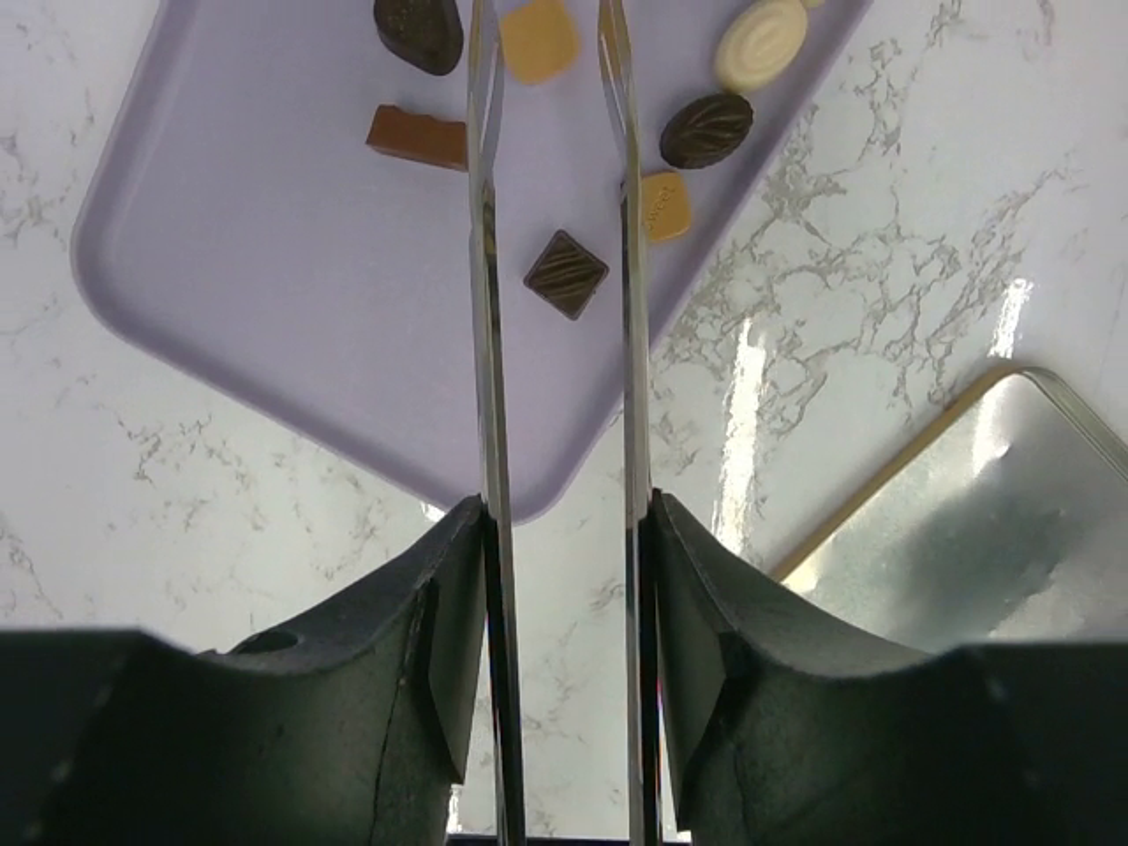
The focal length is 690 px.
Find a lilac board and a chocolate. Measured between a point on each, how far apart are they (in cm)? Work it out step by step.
Lilac board: at (288, 263), depth ≈ 28.3 cm
Chocolate: at (711, 127), depth ≈ 25.9 cm
Difference in the image plane ≈ 17.5 cm
Depth difference = 28.3 - 25.9 = 2.4 cm
Straight-line distance = √(difference in the image plane² + depth difference²) = √(17.5² + 2.4²) = 17.7 cm
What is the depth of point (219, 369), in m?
0.29
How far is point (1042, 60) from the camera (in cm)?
26.9
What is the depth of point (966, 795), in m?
0.04
